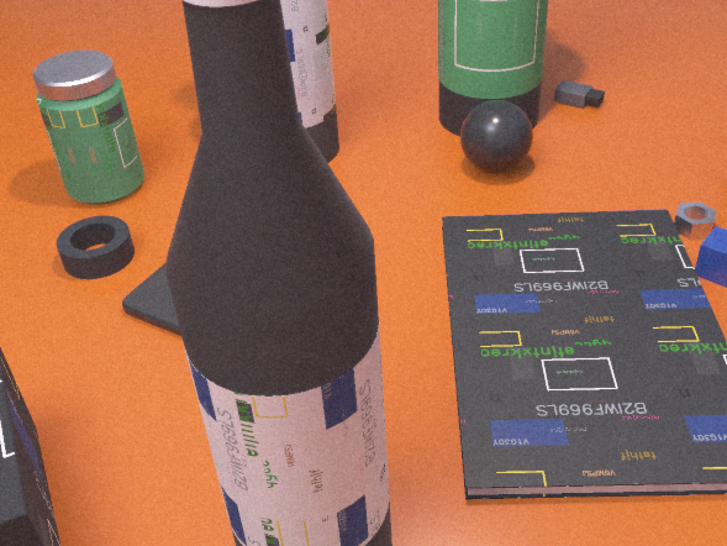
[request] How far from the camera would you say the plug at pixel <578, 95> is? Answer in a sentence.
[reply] That's 75 centimeters.
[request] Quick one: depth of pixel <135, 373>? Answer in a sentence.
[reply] Its depth is about 53 centimeters.
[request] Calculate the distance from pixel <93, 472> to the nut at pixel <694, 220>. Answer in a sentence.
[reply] The distance is about 43 centimeters.
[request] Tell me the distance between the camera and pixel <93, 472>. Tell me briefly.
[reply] 47 centimeters.
